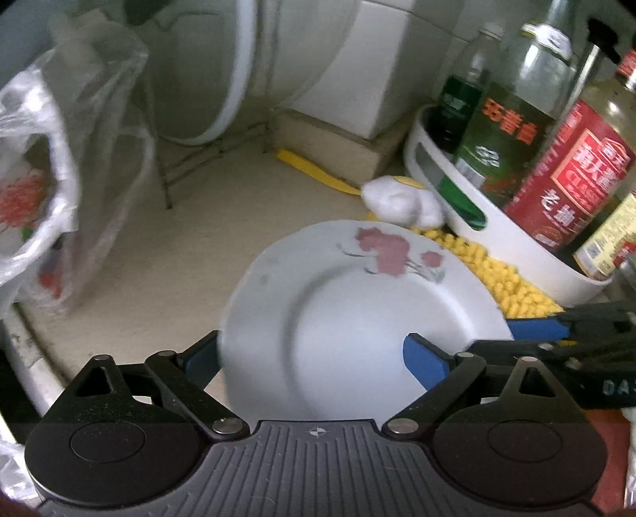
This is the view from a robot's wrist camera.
the spot at pixel x=494, y=254 distance from lens (centimetres):
20
the spot at pixel x=98, y=276 z distance from camera (centimetres):
16
the spot at pixel x=133, y=447 camera depth (centimetres):
5
camera depth of the spot at pixel x=269, y=160 (centimetres):
26
measured depth of the spot at pixel x=512, y=60 (centimetres):
14
camera range to the spot at pixel x=458, y=286 (centimetres):
18
